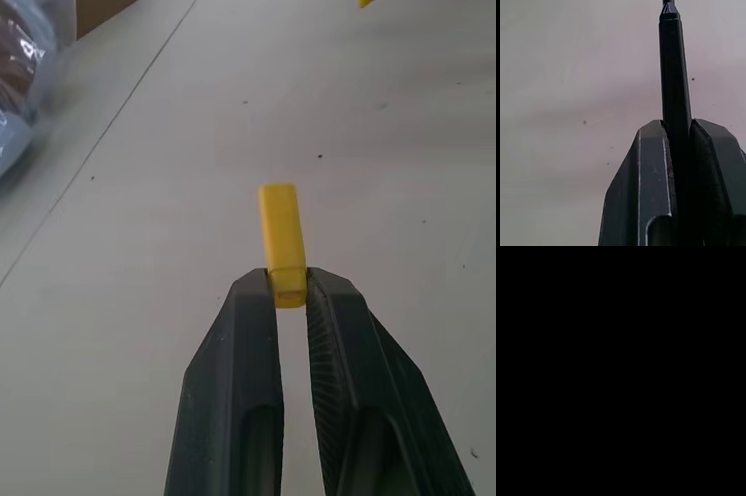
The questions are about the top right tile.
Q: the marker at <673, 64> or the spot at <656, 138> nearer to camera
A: The spot at <656, 138> is nearer.
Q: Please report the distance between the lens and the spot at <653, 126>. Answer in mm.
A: I'd estimate 91 millimetres.
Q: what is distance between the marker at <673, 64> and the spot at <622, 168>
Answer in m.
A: About 0.046 metres, straight-line.
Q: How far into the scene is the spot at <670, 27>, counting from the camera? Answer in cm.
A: It's roughly 10.5 centimetres from the lens.
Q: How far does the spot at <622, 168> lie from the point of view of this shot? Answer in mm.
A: About 72 millimetres from the camera.
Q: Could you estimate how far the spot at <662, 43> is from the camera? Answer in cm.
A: Looks like 10.4 centimetres.
